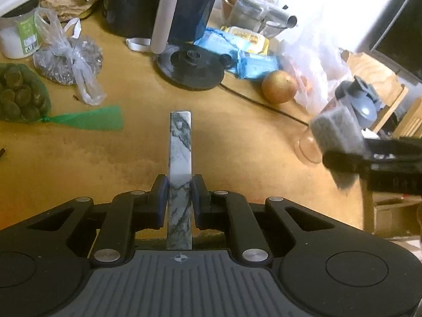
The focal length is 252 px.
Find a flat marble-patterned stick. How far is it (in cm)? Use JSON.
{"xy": [180, 155], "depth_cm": 13.3}
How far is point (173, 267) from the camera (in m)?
0.06
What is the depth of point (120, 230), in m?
0.07
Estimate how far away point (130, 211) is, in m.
0.08
